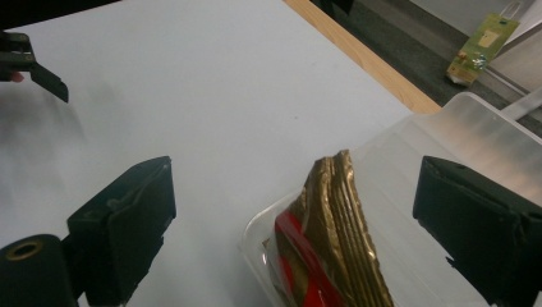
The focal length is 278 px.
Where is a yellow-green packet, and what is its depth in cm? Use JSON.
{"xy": [481, 48], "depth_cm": 113.8}
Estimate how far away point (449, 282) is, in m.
0.245
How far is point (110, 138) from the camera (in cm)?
31.4
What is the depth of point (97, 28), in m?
0.413
